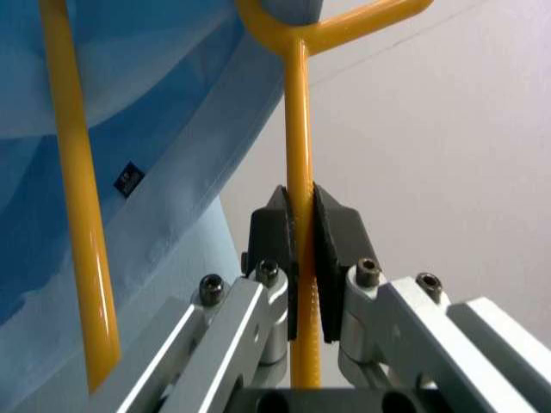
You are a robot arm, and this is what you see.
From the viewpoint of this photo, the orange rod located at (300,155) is 122 millimetres away.
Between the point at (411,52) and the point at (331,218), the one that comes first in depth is the point at (331,218).
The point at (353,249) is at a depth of 97 millimetres.
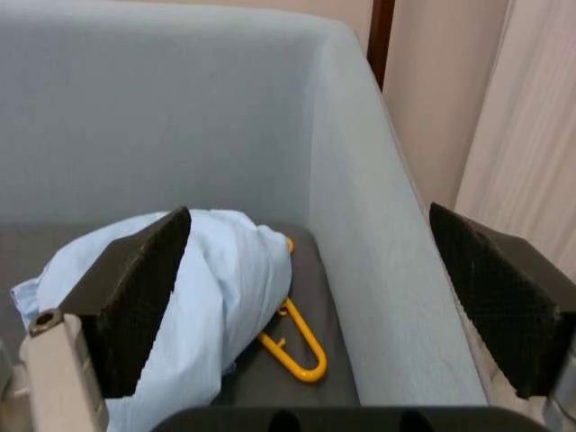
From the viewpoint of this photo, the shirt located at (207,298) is 361 millimetres away.
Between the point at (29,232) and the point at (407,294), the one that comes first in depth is the point at (407,294).
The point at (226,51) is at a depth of 650 millimetres.
